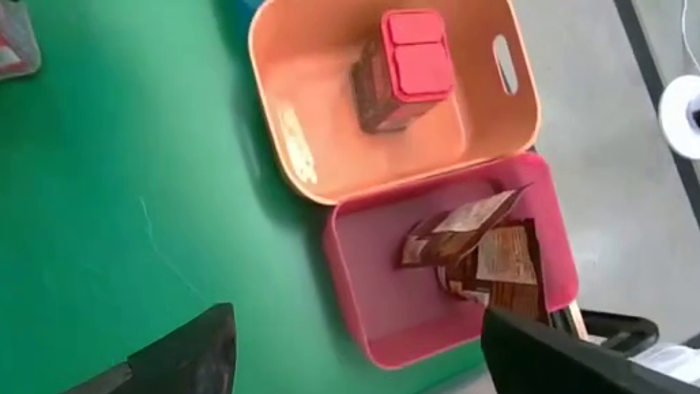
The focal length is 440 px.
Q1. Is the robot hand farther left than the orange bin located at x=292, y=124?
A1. no

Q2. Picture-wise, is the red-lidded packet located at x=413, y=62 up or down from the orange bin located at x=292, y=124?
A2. up

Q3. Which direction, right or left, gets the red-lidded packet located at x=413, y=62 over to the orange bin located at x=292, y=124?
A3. left

